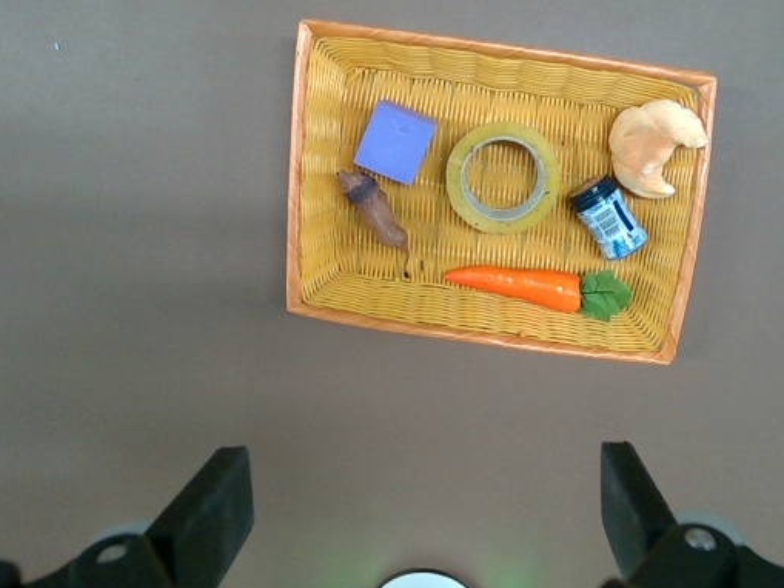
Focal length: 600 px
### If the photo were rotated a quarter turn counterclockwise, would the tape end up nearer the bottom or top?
top

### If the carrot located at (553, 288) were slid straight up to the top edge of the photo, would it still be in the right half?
yes

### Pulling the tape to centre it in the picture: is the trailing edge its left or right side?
right

